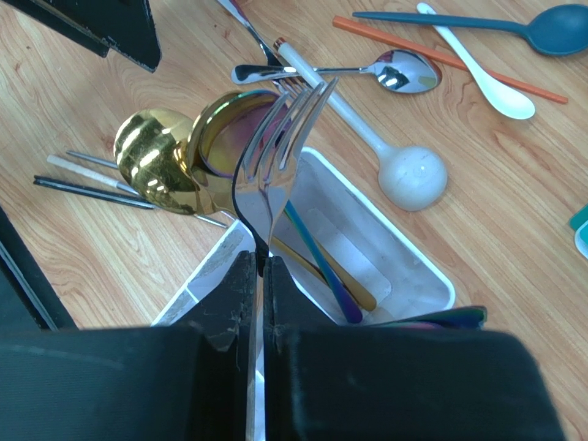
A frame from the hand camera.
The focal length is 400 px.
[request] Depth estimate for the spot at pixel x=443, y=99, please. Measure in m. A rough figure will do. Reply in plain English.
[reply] The spot at pixel x=443, y=99 lies at roughly 0.32 meters from the camera.
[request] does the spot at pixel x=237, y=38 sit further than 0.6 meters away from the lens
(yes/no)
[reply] No
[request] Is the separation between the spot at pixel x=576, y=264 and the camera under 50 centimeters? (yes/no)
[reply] Yes
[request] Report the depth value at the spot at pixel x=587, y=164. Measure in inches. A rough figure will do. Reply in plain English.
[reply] The depth of the spot at pixel x=587, y=164 is 12 inches.
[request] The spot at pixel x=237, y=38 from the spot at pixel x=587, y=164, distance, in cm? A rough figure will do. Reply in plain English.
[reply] The estimated distance from the spot at pixel x=587, y=164 to the spot at pixel x=237, y=38 is 29 centimeters.
